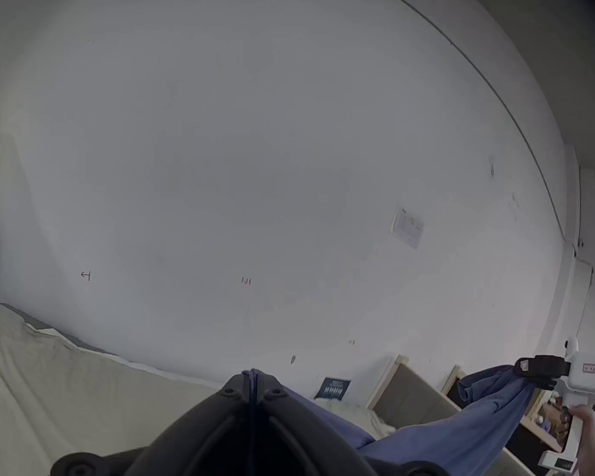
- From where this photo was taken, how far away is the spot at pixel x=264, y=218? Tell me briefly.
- The distance from the camera to the spot at pixel x=264, y=218 is 94 centimetres.
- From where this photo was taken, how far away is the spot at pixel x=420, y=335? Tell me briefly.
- The distance from the camera to the spot at pixel x=420, y=335 is 129 centimetres.
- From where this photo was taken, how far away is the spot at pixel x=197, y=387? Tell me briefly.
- The distance from the camera to the spot at pixel x=197, y=387 is 76 centimetres.
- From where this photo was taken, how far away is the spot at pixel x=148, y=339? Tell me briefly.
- The distance from the camera to the spot at pixel x=148, y=339 is 80 centimetres.
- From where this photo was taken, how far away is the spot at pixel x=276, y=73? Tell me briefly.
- The distance from the camera to the spot at pixel x=276, y=73 is 91 centimetres.
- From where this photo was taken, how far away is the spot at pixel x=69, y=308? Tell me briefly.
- The distance from the camera to the spot at pixel x=69, y=308 is 67 centimetres.
